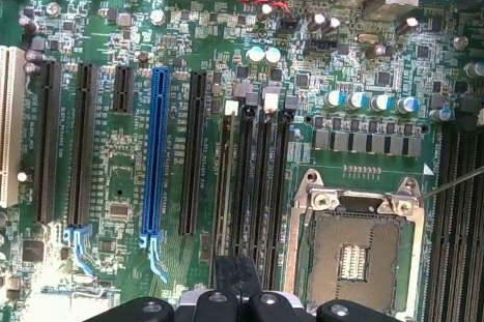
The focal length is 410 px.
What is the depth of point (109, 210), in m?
0.23
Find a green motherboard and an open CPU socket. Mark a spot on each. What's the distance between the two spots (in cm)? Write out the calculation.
Green motherboard: at (107, 203), depth ≈ 22.9 cm
Open CPU socket: at (356, 255), depth ≈ 23.0 cm
Difference in the image plane ≈ 14.3 cm
Depth difference = 23.0 - 22.9 = 0.1 cm
Total distance = √(difference in the image plane² + depth difference²) = √(14.3² + 0.1²) = 14.3 cm
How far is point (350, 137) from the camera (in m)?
0.22
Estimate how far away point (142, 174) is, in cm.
22.9
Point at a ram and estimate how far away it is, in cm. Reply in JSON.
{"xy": [223, 183], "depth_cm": 22.8}
